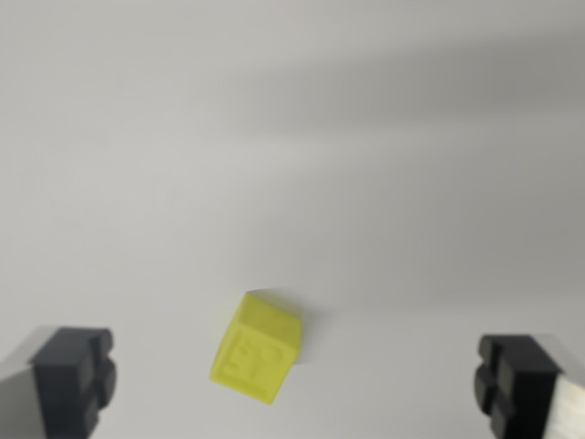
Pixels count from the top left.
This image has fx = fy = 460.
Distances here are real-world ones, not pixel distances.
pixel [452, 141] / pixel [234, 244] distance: 19.6 centimetres
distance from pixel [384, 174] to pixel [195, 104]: 16.0 centimetres
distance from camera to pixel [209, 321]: 40.6 centimetres
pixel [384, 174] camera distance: 37.4 centimetres
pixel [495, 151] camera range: 36.8 centimetres
